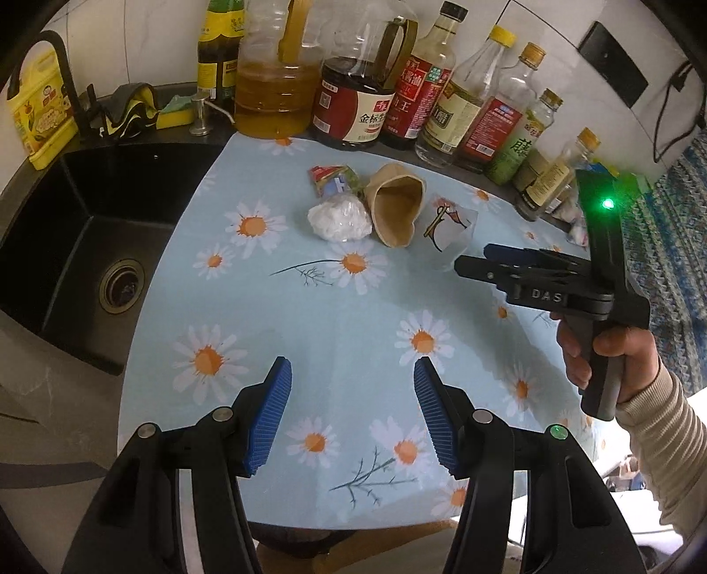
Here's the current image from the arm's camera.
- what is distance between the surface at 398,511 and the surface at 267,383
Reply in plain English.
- The real-world distance between the surface at 398,511 and the surface at 267,383 is approximately 175 millimeters.
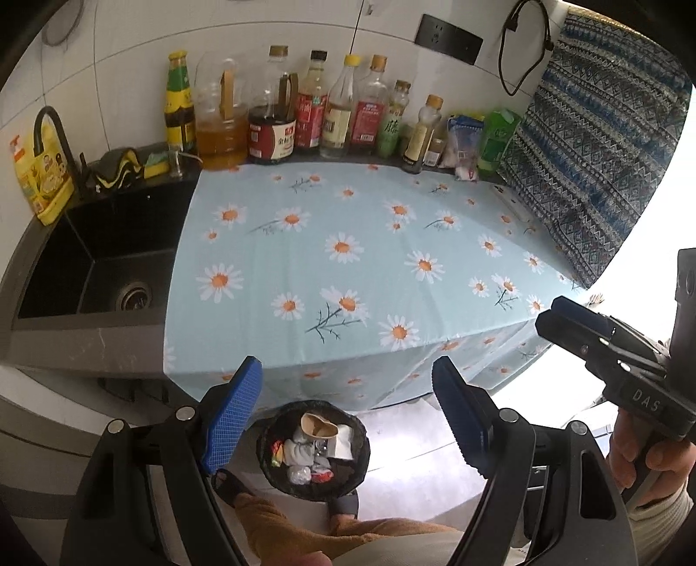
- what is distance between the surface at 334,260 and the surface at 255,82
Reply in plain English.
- The real-world distance between the surface at 334,260 and the surface at 255,82 is approximately 382 millimeters.
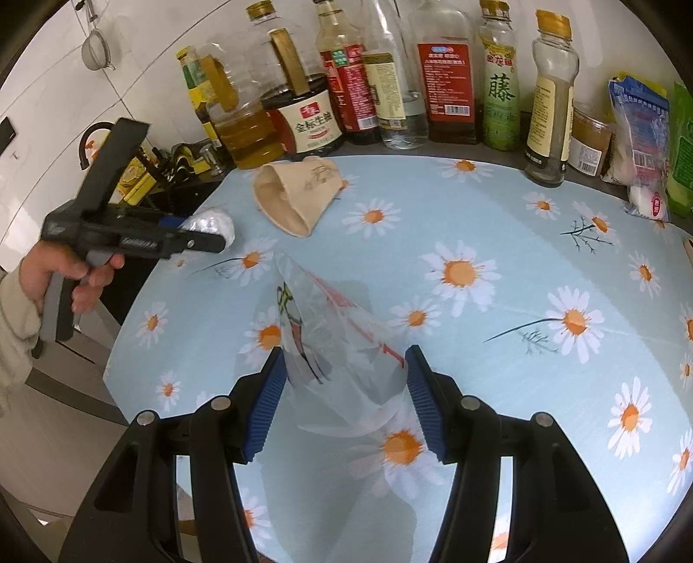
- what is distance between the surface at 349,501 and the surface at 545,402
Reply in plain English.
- The real-world distance between the surface at 349,501 and the surface at 545,402 is approximately 142 millimeters.
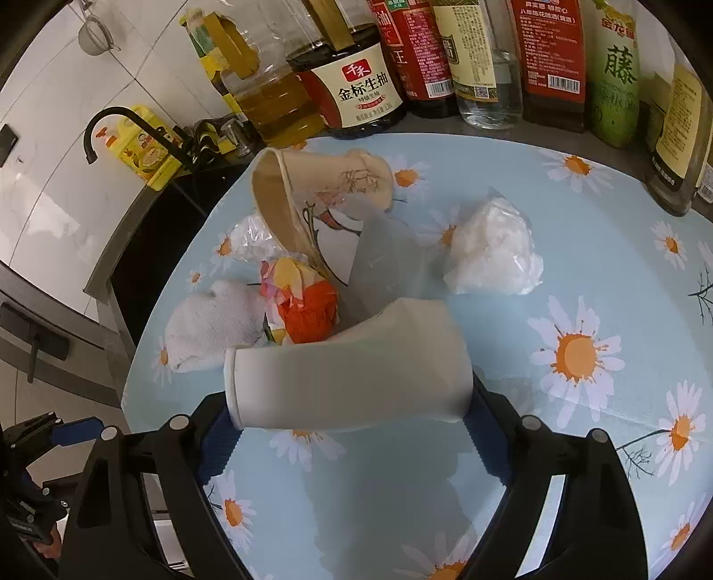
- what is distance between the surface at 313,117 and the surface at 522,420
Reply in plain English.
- The real-world distance between the surface at 313,117 and the surface at 522,420 is approximately 352 millimeters.
